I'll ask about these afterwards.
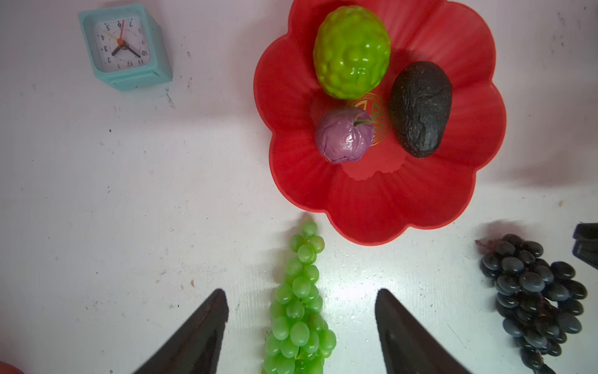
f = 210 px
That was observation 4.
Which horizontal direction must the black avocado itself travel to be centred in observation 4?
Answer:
left
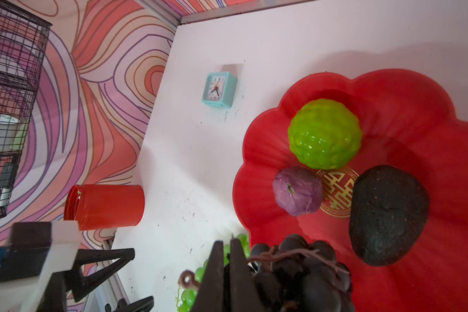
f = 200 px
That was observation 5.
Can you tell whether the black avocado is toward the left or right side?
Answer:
right
